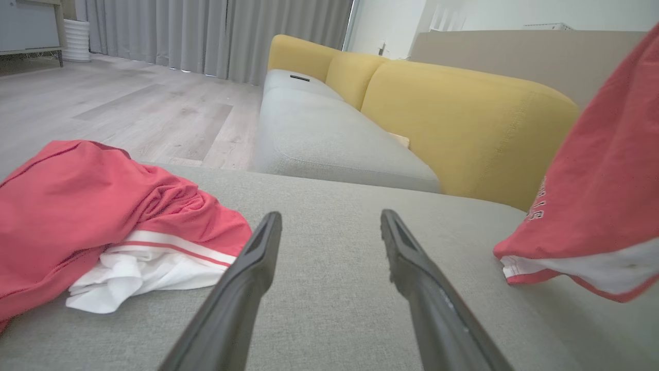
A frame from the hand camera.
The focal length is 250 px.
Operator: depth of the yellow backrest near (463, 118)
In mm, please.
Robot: About 812 millimeters.
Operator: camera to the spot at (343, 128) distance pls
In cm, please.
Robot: Looks like 91 centimeters.
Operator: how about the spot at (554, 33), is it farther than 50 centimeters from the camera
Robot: Yep.
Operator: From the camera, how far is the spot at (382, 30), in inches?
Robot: I'd say 89 inches.
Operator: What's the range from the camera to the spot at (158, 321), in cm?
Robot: Somewhere near 18 centimeters.
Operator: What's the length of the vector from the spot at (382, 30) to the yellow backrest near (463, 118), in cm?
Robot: Close to 191 centimeters.
